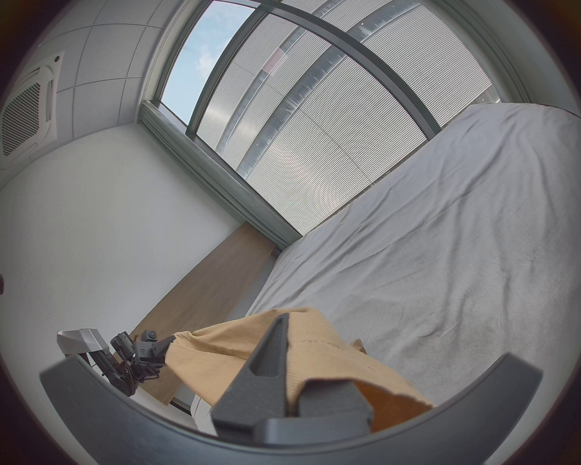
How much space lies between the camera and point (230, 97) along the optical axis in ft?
3.517

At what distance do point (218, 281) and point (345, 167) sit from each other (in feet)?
4.162

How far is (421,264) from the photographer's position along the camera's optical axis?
1.007 ft

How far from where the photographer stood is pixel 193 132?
1.380 meters

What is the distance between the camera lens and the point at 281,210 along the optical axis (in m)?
1.493

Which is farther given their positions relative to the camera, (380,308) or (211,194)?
(211,194)

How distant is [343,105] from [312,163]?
0.493 m

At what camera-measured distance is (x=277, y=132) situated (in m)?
1.136

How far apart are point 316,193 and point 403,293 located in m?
1.098

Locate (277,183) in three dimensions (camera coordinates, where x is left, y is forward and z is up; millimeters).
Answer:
(118, 1372, 441)

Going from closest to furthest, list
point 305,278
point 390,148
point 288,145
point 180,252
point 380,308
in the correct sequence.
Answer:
1. point 380,308
2. point 305,278
3. point 390,148
4. point 180,252
5. point 288,145

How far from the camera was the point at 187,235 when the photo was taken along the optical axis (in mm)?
1146

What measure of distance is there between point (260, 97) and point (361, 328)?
155.1 centimetres

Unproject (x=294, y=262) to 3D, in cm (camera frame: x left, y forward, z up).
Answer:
(-3.0, 105.4, -19.9)

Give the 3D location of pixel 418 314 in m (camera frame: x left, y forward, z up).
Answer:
(-0.252, 0.233, -0.160)

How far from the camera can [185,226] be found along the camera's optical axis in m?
1.170

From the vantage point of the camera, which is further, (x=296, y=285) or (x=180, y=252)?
(x=180, y=252)

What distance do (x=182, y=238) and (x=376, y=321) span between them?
1340mm

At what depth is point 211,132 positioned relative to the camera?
132.5 cm

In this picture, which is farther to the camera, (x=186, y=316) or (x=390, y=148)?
(x=390, y=148)

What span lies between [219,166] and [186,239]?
724 millimetres

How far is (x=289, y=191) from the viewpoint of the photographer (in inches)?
53.98

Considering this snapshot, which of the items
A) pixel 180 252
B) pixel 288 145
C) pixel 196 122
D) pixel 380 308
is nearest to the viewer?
pixel 380 308
